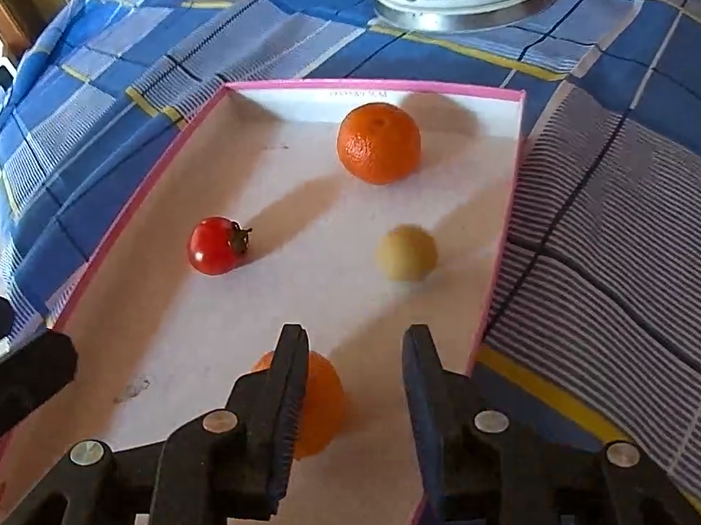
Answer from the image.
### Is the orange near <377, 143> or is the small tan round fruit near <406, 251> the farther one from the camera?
I'd go with the orange.

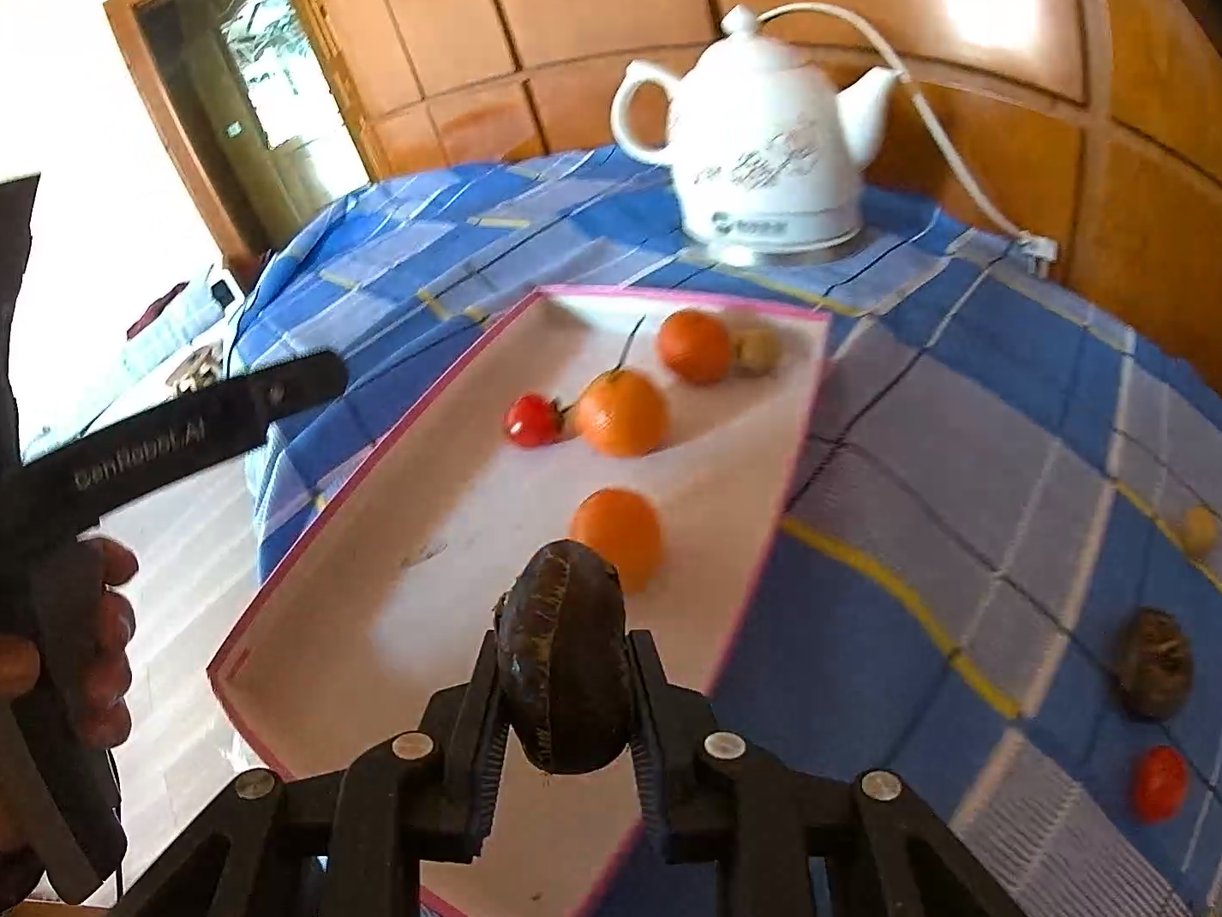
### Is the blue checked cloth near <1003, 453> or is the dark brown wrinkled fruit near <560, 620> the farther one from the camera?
I'd go with the blue checked cloth.

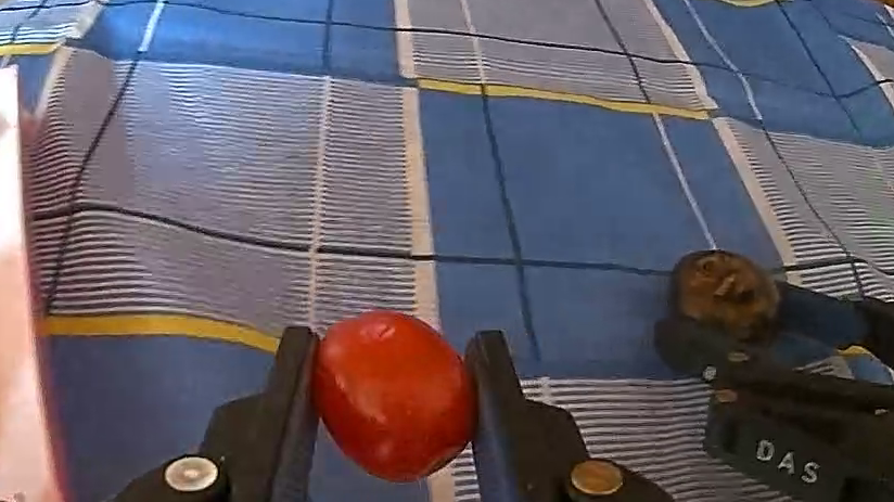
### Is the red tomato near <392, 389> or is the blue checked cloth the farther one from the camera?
I'd go with the blue checked cloth.

